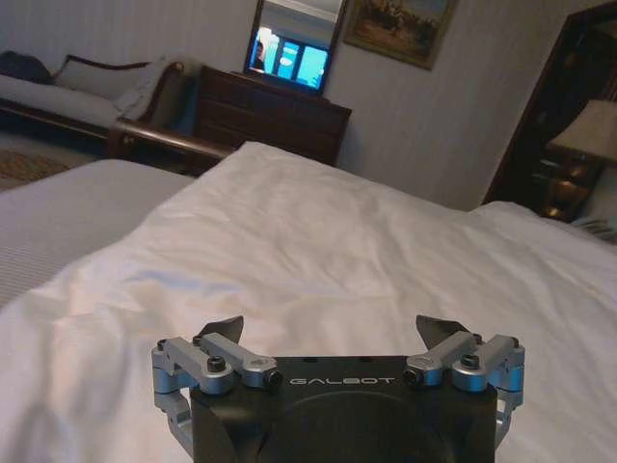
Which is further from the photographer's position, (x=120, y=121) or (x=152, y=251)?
(x=120, y=121)

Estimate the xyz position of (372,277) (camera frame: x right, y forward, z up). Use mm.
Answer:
(99, 609, -66)

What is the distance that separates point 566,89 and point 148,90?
3.25 metres

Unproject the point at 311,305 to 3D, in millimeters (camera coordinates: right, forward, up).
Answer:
(2, 489, -89)

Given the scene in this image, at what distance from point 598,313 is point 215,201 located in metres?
0.79

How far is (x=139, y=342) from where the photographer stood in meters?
0.35

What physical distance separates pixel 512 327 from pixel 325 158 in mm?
2534

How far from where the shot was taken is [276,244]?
630 mm

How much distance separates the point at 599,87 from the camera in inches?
112.74

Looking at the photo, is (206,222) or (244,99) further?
(244,99)

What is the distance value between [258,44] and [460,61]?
68.01 inches

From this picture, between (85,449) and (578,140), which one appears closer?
(85,449)

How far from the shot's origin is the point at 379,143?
3.49m

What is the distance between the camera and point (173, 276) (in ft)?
1.50

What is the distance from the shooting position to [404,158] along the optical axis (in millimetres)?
3539

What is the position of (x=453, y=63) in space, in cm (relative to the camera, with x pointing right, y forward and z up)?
(123.5, 327.6, 149.4)

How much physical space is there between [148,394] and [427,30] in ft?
11.79

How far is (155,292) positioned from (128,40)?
135.37 inches

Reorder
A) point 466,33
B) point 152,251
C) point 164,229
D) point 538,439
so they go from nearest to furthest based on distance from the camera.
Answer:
point 538,439
point 152,251
point 164,229
point 466,33

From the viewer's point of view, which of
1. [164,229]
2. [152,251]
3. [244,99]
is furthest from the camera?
[244,99]

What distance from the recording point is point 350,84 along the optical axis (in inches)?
130.09

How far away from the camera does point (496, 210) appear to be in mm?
1665

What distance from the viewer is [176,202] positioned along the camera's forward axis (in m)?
0.76
